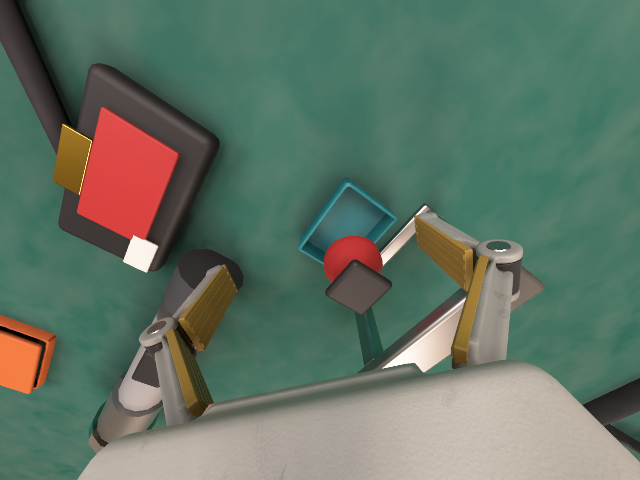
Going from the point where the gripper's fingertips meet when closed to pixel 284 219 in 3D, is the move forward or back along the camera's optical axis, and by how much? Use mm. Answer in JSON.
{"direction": "forward", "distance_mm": 52}

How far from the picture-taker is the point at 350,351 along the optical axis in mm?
310

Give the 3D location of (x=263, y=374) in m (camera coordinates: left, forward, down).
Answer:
(0.080, 0.332, 0.191)

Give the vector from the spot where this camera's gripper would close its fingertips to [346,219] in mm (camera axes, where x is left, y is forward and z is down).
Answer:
(-24, 49, -31)

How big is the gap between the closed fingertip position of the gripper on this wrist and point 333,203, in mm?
47

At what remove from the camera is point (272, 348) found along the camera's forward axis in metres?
0.307

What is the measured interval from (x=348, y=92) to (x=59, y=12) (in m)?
0.201

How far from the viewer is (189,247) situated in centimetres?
23.9

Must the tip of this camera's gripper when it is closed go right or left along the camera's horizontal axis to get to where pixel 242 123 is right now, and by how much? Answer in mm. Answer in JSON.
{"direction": "left", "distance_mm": 62}

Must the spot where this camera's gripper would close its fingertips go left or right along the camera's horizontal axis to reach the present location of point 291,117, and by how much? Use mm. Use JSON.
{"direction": "left", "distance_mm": 23}

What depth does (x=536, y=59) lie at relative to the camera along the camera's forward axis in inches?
6.60

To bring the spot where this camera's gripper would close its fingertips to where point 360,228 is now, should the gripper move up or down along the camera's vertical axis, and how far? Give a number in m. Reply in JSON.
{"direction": "up", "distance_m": 0.023}

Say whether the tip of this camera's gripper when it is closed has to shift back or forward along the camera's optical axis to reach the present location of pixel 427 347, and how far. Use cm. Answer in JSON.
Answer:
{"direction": "back", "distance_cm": 2.8}

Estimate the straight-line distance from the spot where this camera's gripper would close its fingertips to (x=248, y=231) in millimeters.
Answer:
94

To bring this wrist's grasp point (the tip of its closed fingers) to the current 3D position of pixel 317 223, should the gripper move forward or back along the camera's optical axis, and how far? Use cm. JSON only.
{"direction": "forward", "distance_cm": 2.8}

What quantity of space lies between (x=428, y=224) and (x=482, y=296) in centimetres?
6.9

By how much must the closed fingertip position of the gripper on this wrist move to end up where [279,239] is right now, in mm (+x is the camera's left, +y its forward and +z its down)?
(41, 62, -12)

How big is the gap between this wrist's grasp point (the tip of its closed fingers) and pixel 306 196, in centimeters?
6.8

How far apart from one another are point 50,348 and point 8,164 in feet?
0.787

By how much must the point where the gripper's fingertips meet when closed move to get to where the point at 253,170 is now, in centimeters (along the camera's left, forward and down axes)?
(5.8, 3.1, -7.2)
